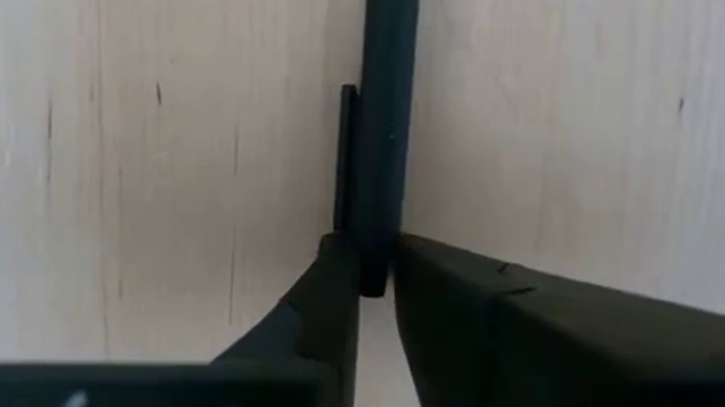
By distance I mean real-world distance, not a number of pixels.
dist pixel <69, 83> to pixel <224, 94> = 3cm
estimated depth of pixel <224, 94> = 9cm
pixel <69, 83> observed depth = 9cm
pixel <295, 82> depth estimate = 9cm
pixel <295, 82> / pixel <669, 260> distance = 8cm
